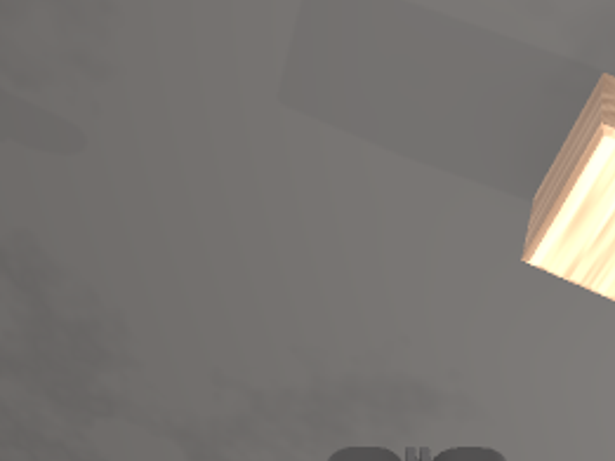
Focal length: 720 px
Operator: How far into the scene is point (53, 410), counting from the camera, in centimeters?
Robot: 23.4 cm
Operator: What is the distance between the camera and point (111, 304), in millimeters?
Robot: 200 mm
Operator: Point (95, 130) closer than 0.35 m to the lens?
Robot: yes
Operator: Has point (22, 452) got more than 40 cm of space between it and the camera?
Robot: no
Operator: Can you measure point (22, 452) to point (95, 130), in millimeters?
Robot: 141 mm
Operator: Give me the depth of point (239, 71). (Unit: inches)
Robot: 6.0 in
